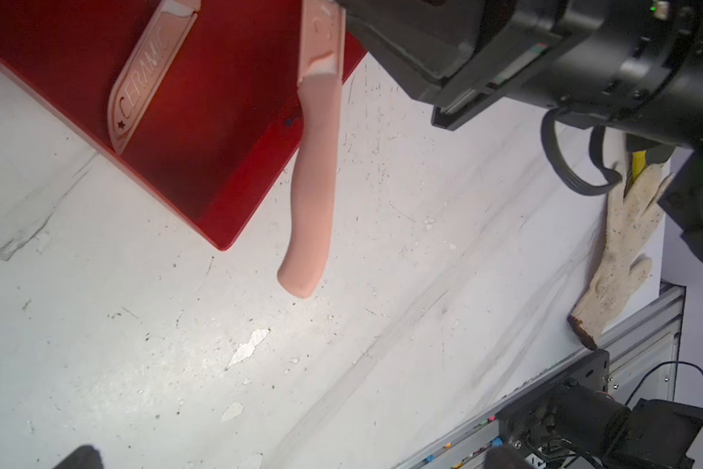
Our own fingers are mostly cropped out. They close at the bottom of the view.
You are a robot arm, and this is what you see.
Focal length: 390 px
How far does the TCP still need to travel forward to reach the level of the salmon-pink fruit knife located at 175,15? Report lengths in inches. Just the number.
7.5
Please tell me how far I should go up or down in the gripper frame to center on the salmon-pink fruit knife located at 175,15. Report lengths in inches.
4.0 up
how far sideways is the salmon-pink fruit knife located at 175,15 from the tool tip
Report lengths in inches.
2.8 to the left
